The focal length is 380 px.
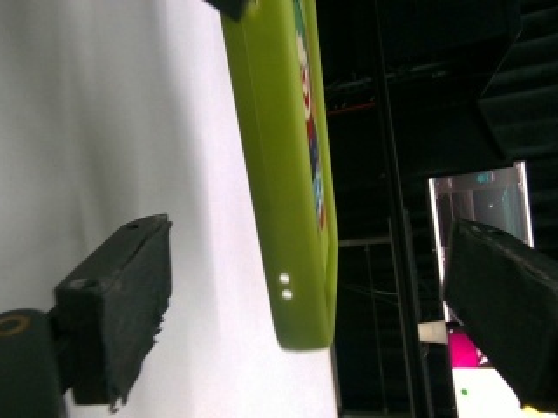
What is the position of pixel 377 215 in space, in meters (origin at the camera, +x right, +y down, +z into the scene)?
(0.395, 0.025, 1.534)

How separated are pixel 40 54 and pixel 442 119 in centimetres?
138.7

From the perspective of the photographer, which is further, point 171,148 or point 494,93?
point 494,93

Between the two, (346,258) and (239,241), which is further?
(346,258)

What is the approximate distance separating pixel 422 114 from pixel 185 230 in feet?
4.355

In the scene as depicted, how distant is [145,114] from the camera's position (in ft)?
0.566

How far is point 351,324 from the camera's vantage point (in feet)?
5.170

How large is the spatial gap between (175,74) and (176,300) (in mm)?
118

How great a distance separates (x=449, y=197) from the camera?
1.216m

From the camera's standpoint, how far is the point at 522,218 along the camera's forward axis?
3.902 feet

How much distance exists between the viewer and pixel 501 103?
1497 millimetres

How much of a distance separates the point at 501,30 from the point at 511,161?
38.3cm

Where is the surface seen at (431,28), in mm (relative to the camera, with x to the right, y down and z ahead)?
(457, -541, 1139)

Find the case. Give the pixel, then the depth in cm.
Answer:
[285,175], 9.0 cm

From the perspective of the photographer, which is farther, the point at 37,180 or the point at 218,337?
the point at 218,337

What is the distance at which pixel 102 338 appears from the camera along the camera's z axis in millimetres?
60

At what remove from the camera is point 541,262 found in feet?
0.249

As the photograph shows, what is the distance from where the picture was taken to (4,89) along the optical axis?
110mm
